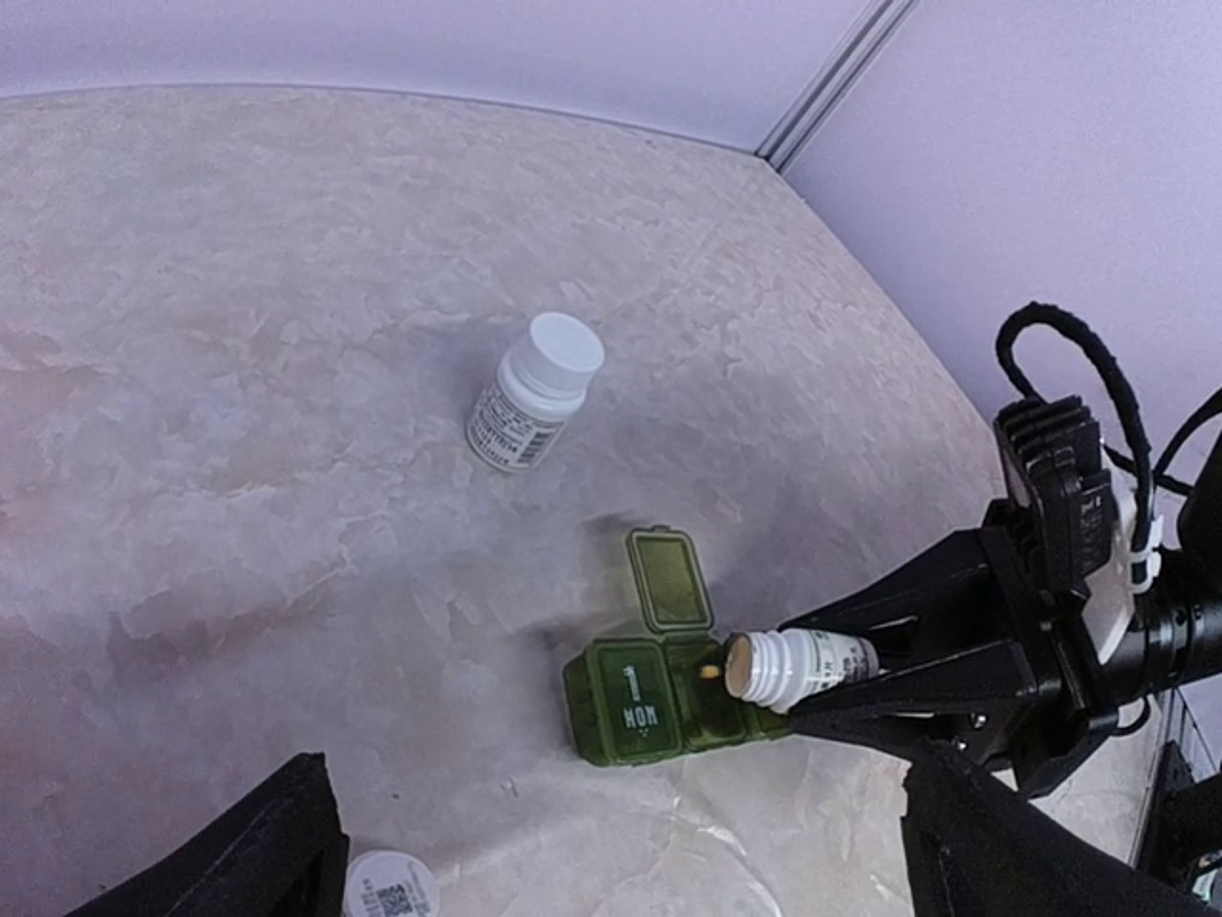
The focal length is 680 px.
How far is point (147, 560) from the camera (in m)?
0.170
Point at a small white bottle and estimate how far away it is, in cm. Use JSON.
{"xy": [545, 373], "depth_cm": 22.4}
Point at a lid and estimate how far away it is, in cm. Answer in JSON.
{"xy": [669, 574], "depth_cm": 24.1}
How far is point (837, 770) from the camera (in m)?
0.251
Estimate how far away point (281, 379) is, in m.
0.232
